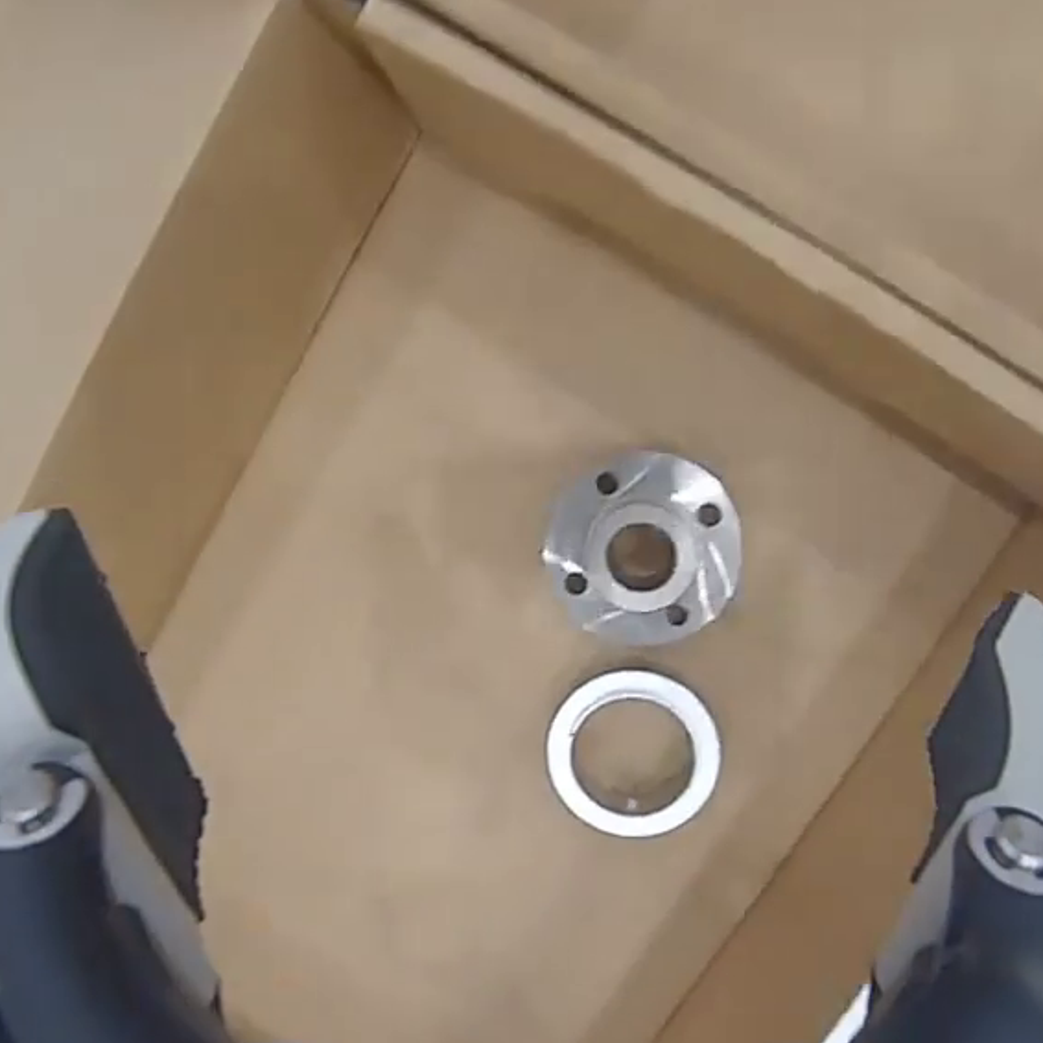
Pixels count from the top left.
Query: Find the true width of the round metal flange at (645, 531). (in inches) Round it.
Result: 2 inches
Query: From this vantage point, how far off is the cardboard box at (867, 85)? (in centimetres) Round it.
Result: 23 centimetres
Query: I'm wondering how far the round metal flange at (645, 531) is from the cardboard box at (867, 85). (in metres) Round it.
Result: 0.13 metres
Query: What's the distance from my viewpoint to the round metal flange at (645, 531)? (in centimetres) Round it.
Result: 24 centimetres
